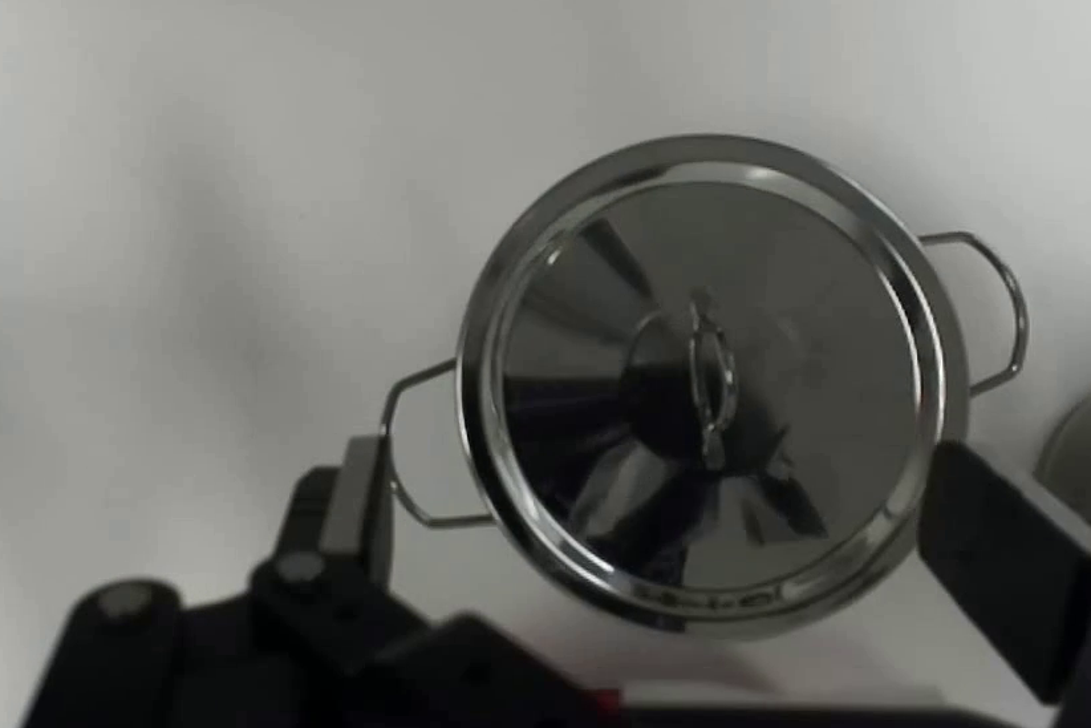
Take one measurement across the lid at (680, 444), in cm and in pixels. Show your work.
Real size ≈ 9.7 cm
Endpoints: (606, 612), (810, 156)
Apparent size = √((810 − 606)² + (612 − 156)²) = 500 px
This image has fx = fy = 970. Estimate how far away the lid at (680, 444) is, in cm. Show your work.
Depth = focal length × real size ÷ apparent size = 970 × 9.7 ÷ 500 = 18.8 cm
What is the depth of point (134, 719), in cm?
9.0
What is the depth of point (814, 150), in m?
0.26
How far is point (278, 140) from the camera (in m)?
0.26
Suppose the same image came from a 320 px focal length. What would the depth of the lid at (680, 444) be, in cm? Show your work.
Depth = focal length × real size ÷ apparent size = 320 × 9.7 ÷ 500 = 6.2 cm
